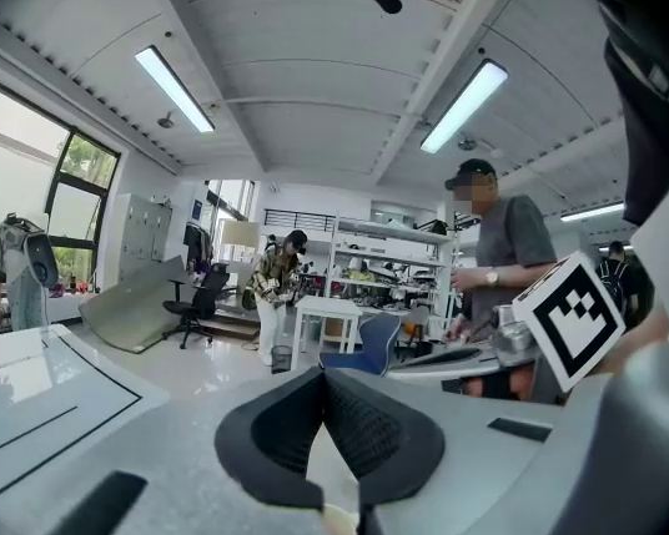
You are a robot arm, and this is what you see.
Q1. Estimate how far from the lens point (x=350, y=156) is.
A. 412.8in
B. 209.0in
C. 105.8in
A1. C

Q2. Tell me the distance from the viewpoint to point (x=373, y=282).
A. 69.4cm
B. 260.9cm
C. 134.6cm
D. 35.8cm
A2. B

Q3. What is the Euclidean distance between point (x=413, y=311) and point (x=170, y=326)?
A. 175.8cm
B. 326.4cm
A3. B

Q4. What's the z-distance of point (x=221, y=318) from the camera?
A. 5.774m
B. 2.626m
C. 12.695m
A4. B

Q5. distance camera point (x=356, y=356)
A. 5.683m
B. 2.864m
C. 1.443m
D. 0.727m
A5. C

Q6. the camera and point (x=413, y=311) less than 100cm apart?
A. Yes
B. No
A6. B

